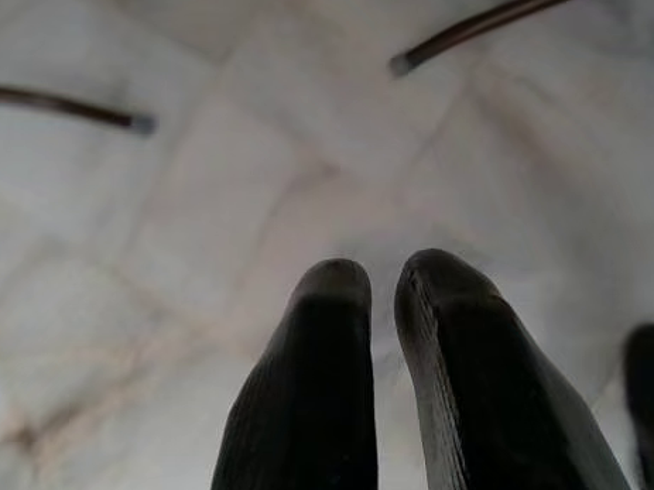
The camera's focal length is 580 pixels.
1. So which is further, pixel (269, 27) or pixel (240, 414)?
pixel (269, 27)
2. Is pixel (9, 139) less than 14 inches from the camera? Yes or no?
No
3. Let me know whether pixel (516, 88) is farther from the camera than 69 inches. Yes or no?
No
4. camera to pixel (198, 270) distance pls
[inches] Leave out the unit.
28.1
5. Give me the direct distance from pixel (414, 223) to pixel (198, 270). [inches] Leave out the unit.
10.6
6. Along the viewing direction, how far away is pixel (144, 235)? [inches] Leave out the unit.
28.8
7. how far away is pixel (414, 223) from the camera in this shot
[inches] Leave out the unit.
27.0
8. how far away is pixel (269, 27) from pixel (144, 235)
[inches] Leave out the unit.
13.2
